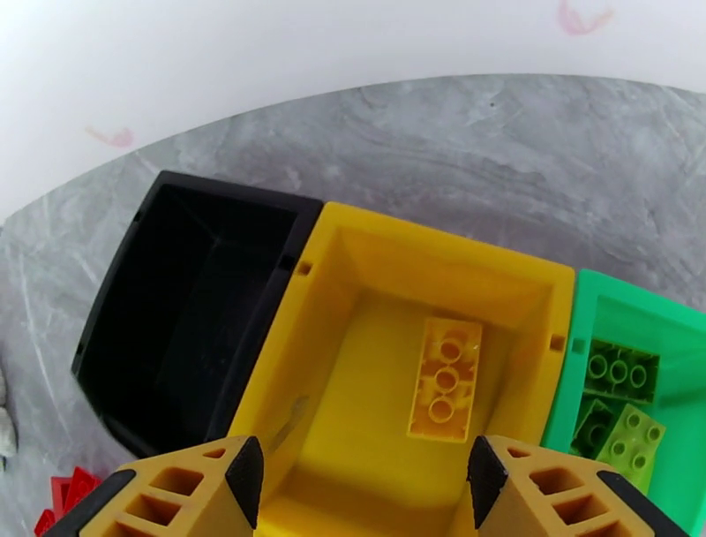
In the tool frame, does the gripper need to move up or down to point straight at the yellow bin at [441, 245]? Up.
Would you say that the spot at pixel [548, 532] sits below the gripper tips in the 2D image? Yes.
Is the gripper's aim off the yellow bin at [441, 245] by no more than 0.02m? No.
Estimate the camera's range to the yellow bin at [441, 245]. 0.159m.
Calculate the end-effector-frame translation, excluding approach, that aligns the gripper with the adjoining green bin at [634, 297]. Right 0.121m, up 0.014m.
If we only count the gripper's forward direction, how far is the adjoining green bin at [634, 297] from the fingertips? 0.055m.
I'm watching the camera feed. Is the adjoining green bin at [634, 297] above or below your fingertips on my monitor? Above.
